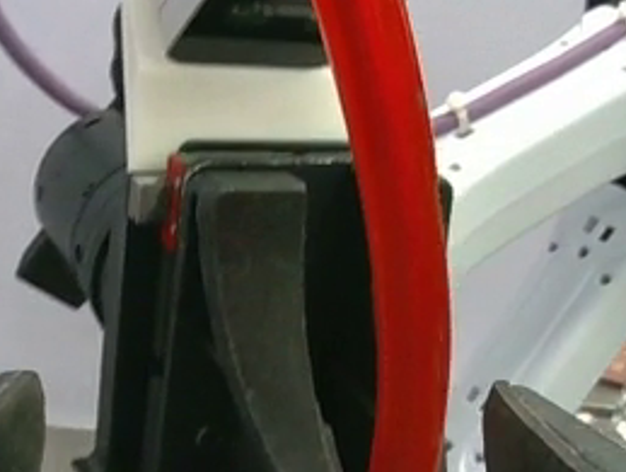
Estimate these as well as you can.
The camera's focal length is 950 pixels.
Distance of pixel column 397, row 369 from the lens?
The depth is 16.0 centimetres.
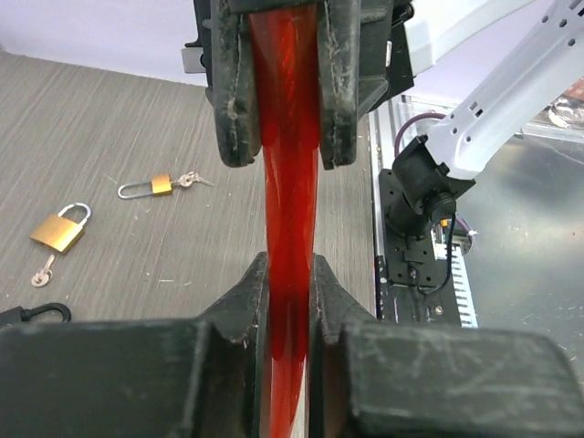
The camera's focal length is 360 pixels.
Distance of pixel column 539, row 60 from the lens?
The depth is 30.9 centimetres.
